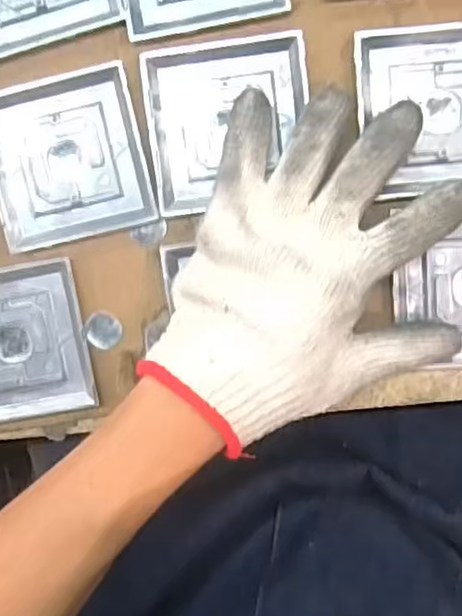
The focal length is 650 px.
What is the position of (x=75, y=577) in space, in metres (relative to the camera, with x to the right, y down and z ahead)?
(-0.073, 0.127, 0.308)

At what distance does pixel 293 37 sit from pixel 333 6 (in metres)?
0.029

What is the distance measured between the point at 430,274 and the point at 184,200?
0.145 meters

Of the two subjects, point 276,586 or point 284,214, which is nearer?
point 284,214

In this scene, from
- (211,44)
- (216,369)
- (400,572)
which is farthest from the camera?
(400,572)

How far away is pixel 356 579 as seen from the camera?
0.392 m

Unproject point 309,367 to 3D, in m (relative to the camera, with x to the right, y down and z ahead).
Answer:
(0.039, 0.029, 0.325)

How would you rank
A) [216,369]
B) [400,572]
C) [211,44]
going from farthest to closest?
[400,572], [211,44], [216,369]

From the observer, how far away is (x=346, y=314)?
12.93 inches

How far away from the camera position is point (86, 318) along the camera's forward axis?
0.387 metres

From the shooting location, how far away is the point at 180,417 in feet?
1.038

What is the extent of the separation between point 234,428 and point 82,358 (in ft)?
0.374

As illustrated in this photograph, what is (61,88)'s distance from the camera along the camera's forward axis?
36.9 cm

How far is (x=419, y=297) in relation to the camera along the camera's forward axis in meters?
0.369

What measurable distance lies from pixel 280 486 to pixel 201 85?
0.825 ft

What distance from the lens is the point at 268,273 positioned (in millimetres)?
322

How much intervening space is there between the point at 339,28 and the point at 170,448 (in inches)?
9.60

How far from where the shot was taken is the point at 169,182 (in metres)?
0.369

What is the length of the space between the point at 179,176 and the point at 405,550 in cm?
27.1

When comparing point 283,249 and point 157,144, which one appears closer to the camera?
point 283,249

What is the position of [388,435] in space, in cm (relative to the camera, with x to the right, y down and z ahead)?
(10.5, 8.5, 43.7)

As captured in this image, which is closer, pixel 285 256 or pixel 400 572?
pixel 285 256

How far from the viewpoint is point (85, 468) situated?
316 millimetres
